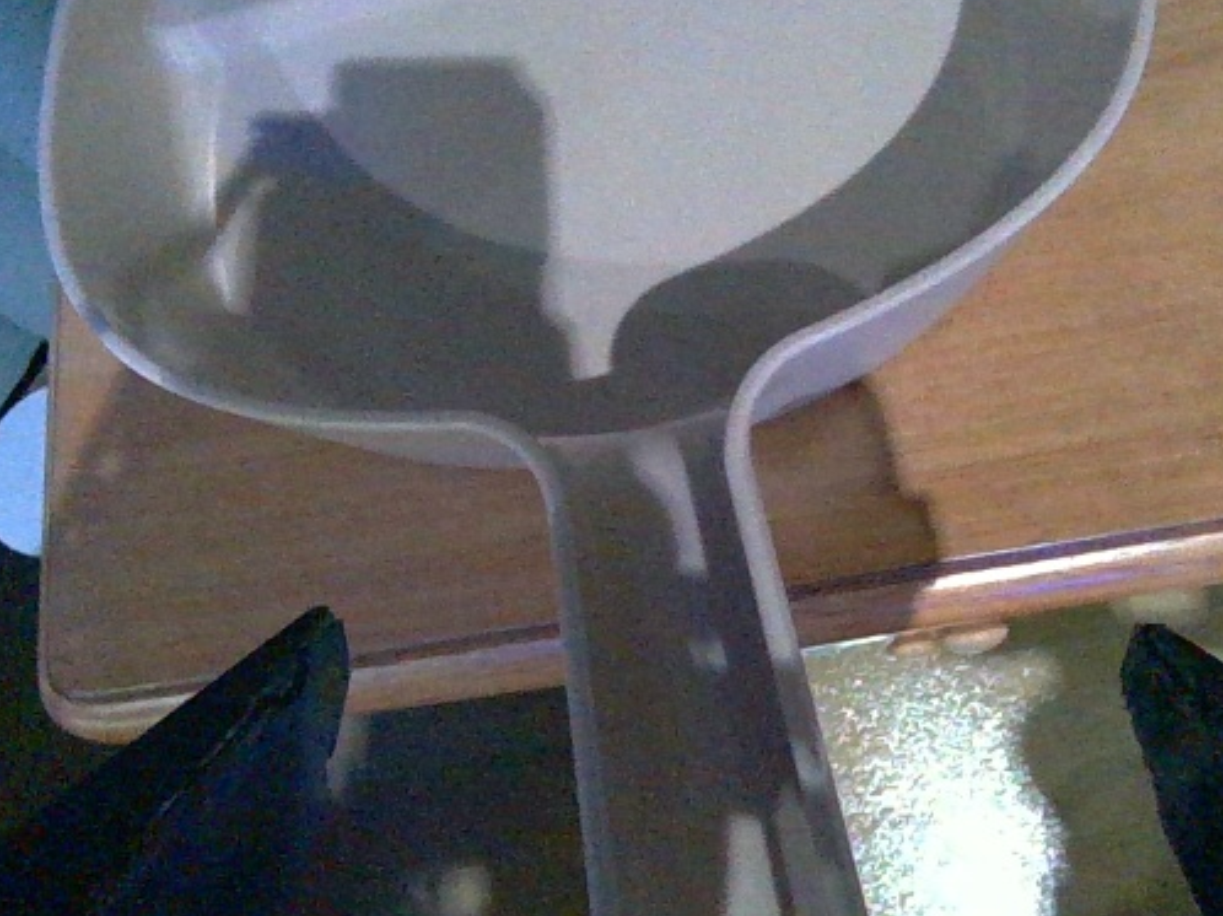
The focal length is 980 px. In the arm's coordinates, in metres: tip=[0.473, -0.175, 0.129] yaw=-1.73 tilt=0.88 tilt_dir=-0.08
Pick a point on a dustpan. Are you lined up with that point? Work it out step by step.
Dustpan: pixel (600, 116)
Where the gripper would land if lowered vertically: (728, 683)
Gap right in the picture ~ -0.028 m
Gap up in the picture ~ 0.138 m
Picture right, in the arm's axes = (cos(yaw), sin(yaw)) = (cos(-1.73), sin(-1.73)) = (-0.159, -0.987)
Picture up, in the arm's axes = (-sin(yaw), cos(yaw)) = (0.987, -0.159)
Move = gap right * picture right + gap up * picture up = -0.028 * (-0.159, -0.987) + 0.138 * (0.987, -0.159) = (0.141, 0.006) m
Goal = tip + move = (0.473, -0.175) + (0.141, 0.006) = (0.614, -0.169) m
Distance to move = sqrt(0.141**2 + 0.006**2) = 0.141 m
Lined up (within 0.02 m)? 0.141 >= 0.02, so no
